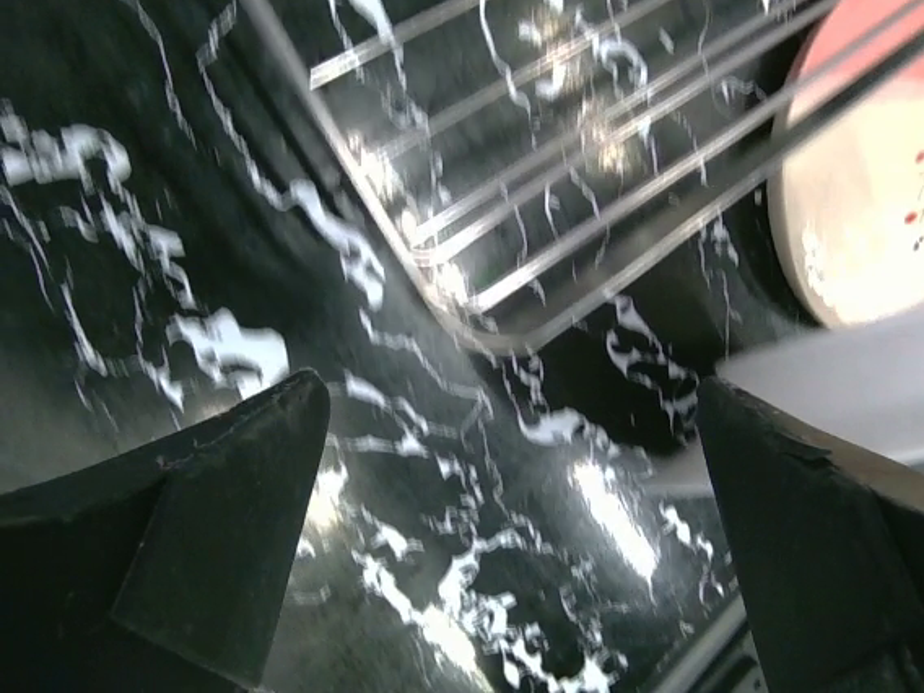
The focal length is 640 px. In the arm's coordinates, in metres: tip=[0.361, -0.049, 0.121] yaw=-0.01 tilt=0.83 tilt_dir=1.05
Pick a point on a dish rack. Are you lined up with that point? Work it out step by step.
Dish rack: pixel (511, 252)
Going straight down, the gripper lands at: (383, 315)
Gap right in the image: about 0.055 m
Gap up in the image: about 0.023 m
Image right, in the arm's axes = (cos(yaw), sin(yaw)) = (cos(-0.01), sin(-0.01)) = (1.000, -0.010)
Image up, in the arm's axes = (-sin(yaw), cos(yaw)) = (0.010, 1.000)
Move = gap right * image right + gap up * image up = 0.055 * (1.000, -0.010) + 0.023 * (0.010, 1.000) = (0.055, 0.022) m
Goal = tip + move = (0.361, -0.049) + (0.055, 0.022) = (0.416, -0.027) m
Length of the move = sqrt(0.055^2 + 0.022^2) = 0.059 m
Lined up (within 0.02 m)? 0.059 >= 0.02, so no
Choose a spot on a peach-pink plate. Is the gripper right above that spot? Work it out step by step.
Peach-pink plate: pixel (880, 205)
Going straight down, the gripper lands at: (383, 315)
Gap right in the image: about 0.293 m
Gap up in the image: about 0.045 m
Image right, in the arm's axes = (cos(yaw), sin(yaw)) = (cos(-0.01), sin(-0.01)) = (1.000, -0.010)
Image up, in the arm's axes = (-sin(yaw), cos(yaw)) = (0.010, 1.000)
Move = gap right * image right + gap up * image up = 0.293 * (1.000, -0.010) + 0.045 * (0.010, 1.000) = (0.293, 0.042) m
Goal = tip + move = (0.361, -0.049) + (0.293, 0.042) = (0.654, -0.007) m
Length of the move = sqrt(0.293^2 + 0.042^2) = 0.296 m
Lined up (within 0.02 m)? 0.296 >= 0.02, so no
